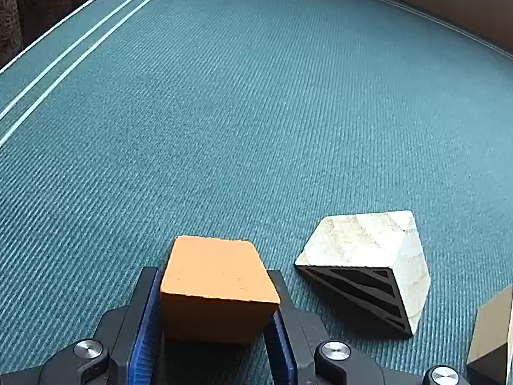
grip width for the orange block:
31 millimeters.
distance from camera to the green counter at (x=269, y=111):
202 millimeters.
